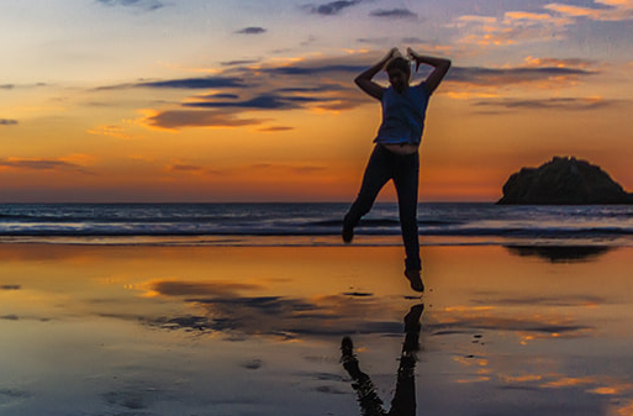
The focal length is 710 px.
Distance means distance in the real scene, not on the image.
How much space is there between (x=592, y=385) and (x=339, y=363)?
1668mm

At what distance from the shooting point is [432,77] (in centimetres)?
744

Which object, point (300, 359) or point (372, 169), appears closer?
point (300, 359)

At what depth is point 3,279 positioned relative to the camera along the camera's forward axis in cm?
991

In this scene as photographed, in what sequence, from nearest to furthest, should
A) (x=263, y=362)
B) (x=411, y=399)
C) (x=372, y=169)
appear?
(x=411, y=399), (x=263, y=362), (x=372, y=169)

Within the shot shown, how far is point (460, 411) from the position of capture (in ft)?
13.3

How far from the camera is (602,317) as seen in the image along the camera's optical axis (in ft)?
24.7

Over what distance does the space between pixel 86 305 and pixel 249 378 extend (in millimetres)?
3601

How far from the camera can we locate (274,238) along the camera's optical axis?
20811 mm

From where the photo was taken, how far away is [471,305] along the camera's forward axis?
27.4 ft

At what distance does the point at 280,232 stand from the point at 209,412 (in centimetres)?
2022

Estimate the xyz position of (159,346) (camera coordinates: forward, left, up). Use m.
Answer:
(5.66, 1.28, -1.13)

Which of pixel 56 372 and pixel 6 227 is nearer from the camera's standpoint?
pixel 56 372

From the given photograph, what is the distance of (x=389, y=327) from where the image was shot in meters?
6.82

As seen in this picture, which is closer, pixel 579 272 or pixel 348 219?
pixel 348 219

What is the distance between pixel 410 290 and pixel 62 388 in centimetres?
593

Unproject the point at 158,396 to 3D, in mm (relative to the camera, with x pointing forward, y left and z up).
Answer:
(4190, 961, -1153)

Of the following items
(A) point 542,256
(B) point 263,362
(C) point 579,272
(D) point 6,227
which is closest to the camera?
(B) point 263,362

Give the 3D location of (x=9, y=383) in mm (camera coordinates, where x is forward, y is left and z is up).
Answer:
(4370, 2002, -1143)

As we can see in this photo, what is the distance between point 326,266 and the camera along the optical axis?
12.8 meters

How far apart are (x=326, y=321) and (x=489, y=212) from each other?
2545 inches

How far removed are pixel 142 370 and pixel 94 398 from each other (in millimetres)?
732

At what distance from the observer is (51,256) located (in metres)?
14.2
